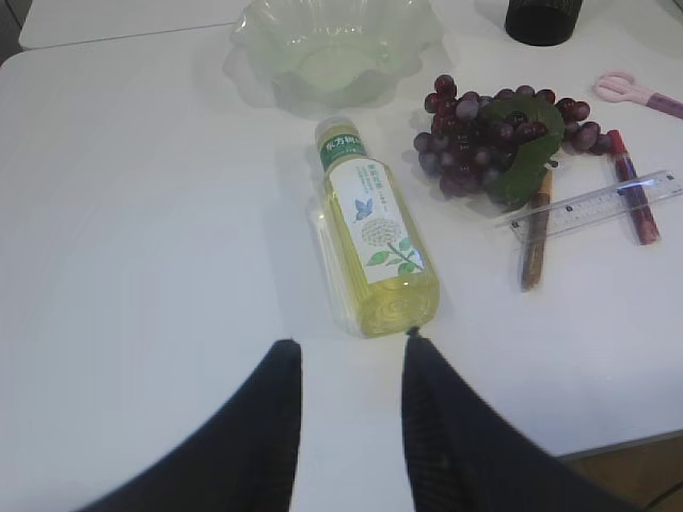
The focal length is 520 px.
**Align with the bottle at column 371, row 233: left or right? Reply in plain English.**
In this image, the bottle at column 371, row 233 sits on the gripper's right.

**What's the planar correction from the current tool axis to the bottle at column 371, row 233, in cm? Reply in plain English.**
Aligning the claw with the bottle at column 371, row 233 in gripper coordinates takes 1.8 centimetres to the right and 5.7 centimetres down.

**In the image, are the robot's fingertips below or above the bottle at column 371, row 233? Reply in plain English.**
The robot's fingertips appear below the bottle at column 371, row 233 in the image.

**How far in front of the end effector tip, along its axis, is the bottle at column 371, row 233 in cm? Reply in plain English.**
Moving straight along its axis, the tool tip reaches the level of the bottle at column 371, row 233 after 24.9 centimetres.

